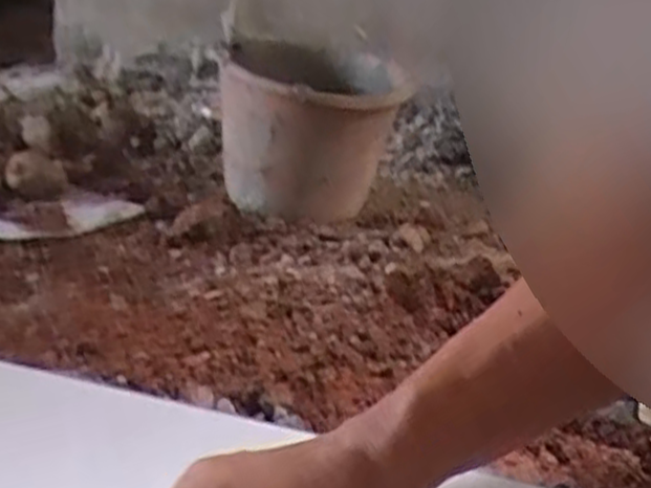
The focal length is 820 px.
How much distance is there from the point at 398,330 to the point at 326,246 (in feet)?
0.596

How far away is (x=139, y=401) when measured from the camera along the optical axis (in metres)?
0.622

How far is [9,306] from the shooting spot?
0.798 meters

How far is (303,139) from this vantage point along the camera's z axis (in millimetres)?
956

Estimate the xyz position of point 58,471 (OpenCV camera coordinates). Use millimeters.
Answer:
(-205, 175, 631)

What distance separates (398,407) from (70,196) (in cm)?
76.6

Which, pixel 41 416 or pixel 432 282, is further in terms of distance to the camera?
pixel 432 282

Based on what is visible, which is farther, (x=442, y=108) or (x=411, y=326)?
(x=442, y=108)

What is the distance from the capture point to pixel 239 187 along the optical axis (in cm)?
103.9

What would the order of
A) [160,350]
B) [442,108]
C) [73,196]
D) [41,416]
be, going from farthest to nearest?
[442,108] > [73,196] > [160,350] > [41,416]

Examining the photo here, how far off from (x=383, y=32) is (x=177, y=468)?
0.764m

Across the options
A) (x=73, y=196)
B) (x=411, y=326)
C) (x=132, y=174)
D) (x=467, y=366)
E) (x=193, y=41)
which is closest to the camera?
(x=467, y=366)

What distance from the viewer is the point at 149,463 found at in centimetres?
63.8

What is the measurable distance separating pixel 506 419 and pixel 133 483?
0.395 meters

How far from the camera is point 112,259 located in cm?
88.3

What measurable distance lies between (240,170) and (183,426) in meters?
0.466

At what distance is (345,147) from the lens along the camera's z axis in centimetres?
96.3

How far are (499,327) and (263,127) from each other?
675 millimetres

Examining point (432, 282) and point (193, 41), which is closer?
point (432, 282)

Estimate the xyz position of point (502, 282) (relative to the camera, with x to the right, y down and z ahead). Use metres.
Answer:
(0.196, 0.042, 0.902)

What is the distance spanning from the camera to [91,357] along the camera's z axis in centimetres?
69.8

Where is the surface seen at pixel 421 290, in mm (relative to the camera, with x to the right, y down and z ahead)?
(101, 49, 852)

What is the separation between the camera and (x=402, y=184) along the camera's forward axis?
1.218m
